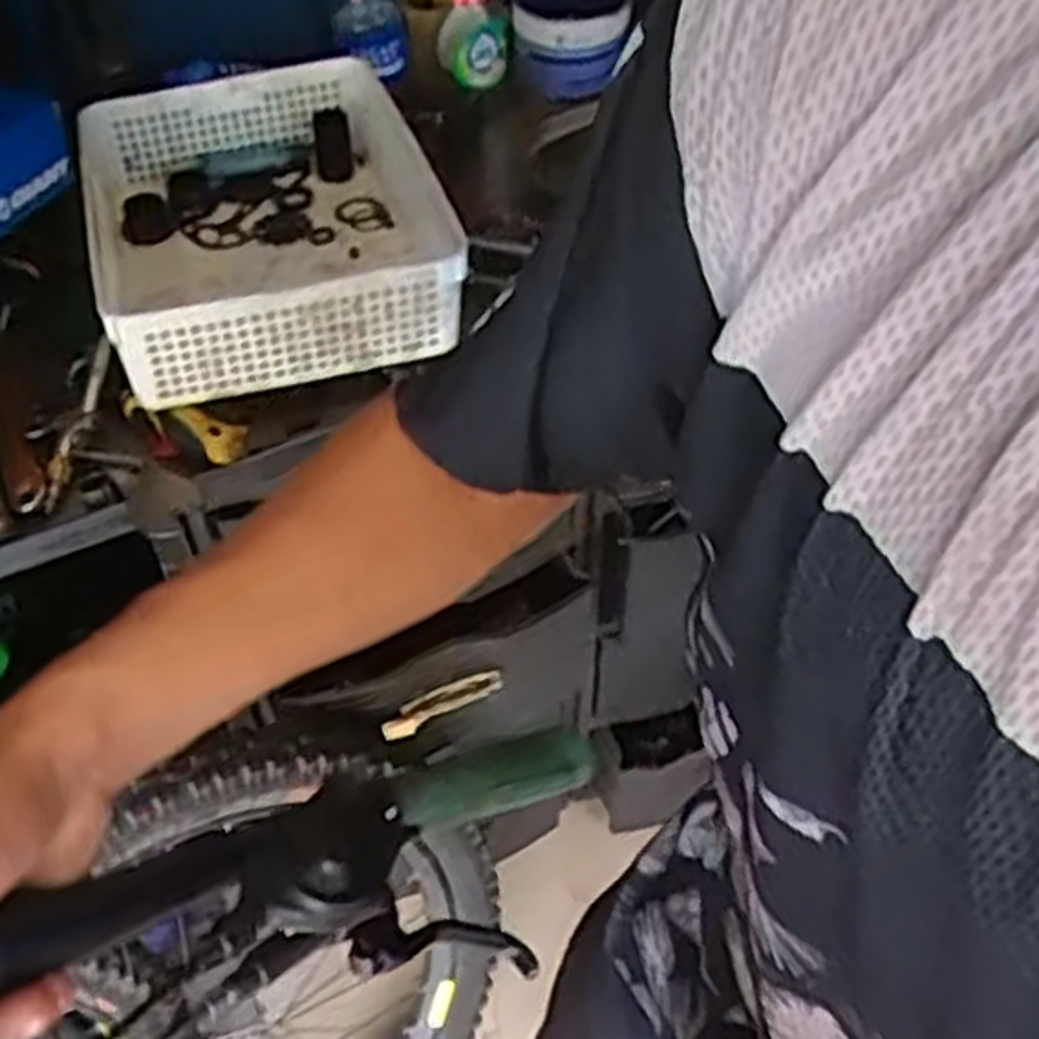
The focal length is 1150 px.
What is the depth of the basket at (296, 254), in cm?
89.3
